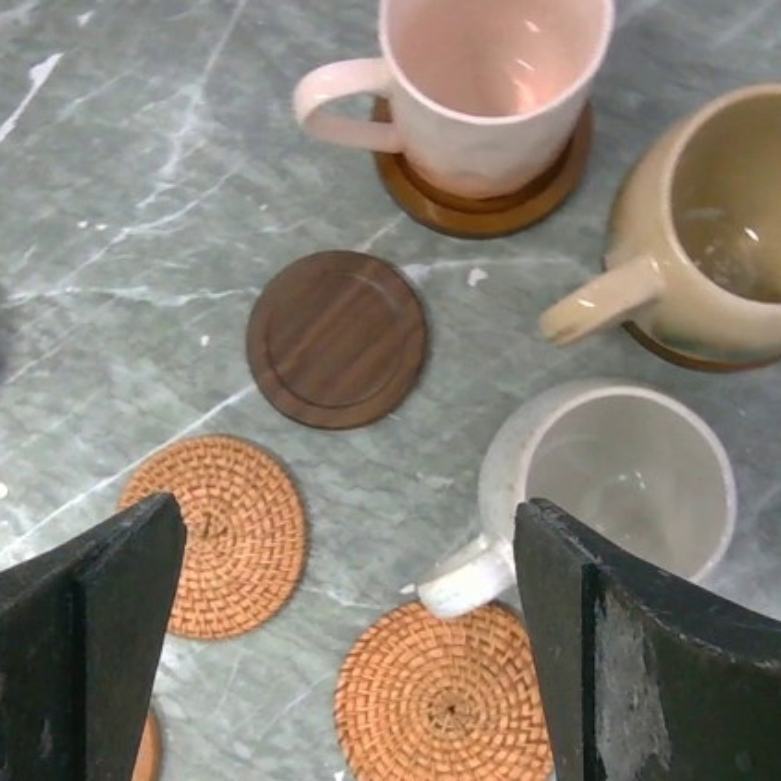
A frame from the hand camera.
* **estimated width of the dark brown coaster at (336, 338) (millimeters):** 91
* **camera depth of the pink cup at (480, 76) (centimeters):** 34.9
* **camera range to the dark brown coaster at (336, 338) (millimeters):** 359
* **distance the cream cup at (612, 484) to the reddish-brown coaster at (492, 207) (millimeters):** 144
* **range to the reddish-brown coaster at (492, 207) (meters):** 0.351
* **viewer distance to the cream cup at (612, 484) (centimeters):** 34.1
